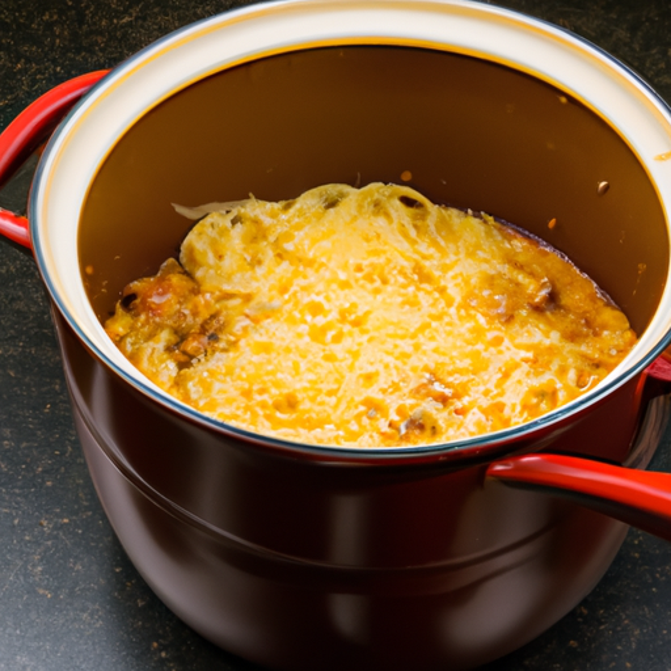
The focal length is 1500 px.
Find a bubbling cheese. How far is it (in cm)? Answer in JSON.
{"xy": [370, 321], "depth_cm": 54.6}
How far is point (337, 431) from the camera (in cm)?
51.3
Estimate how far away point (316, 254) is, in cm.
57.4
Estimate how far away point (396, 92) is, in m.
0.575
